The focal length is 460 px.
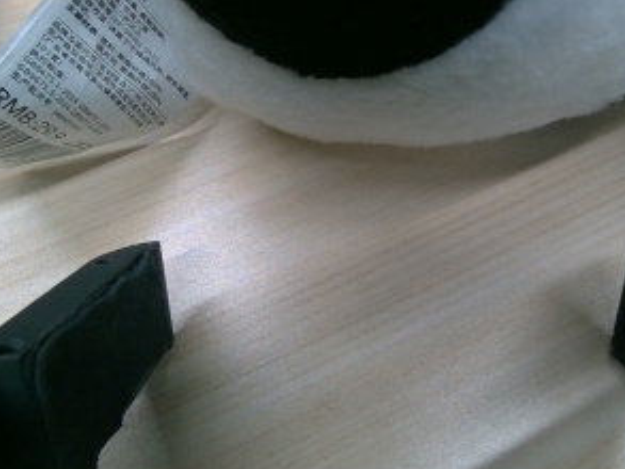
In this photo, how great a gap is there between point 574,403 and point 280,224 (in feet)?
0.240

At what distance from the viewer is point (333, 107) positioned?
7.3 centimetres

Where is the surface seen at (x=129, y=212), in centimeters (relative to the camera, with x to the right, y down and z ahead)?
(-4.4, -0.5, 11.6)

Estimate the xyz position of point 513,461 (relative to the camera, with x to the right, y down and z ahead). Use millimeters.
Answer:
(38, 43, 84)

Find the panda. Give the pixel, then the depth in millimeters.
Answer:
(410, 45), 58 millimeters

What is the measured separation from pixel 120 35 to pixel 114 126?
0.065 ft

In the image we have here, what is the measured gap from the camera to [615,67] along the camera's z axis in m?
0.062

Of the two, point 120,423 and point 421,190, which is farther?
point 421,190

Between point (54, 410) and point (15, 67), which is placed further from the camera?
point (15, 67)

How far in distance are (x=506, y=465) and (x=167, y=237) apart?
0.285ft

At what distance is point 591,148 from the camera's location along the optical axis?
11.3 cm

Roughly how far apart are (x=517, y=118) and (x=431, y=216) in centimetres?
4.0

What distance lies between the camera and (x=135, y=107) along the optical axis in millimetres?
109

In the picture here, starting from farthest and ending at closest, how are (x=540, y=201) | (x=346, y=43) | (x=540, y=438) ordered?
(x=540, y=201) > (x=540, y=438) > (x=346, y=43)

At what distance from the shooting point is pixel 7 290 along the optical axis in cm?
10.9

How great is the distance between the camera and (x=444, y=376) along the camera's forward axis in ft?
0.302

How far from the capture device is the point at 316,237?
108 millimetres

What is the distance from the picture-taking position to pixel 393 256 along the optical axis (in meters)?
0.104
